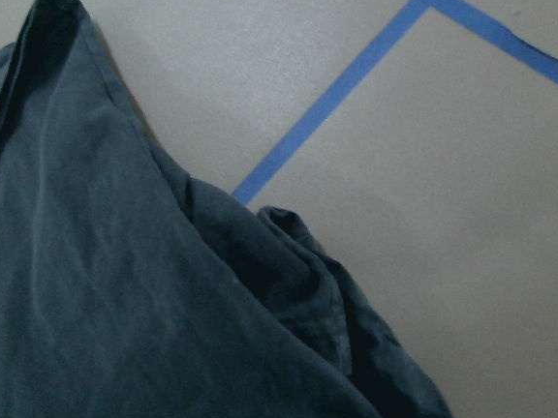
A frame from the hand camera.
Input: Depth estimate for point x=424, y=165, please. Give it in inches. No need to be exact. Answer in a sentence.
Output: The distance from the camera to point x=424, y=165 is 7 in.
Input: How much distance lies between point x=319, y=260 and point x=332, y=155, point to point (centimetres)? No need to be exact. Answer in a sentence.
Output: The distance of point x=319, y=260 from point x=332, y=155 is about 6 cm.
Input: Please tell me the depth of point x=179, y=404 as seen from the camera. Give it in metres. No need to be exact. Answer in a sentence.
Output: The z-distance from the camera to point x=179, y=404 is 0.18 m.
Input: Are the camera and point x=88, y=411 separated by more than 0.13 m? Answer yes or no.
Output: Yes
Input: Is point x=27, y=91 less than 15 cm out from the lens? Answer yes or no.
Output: No
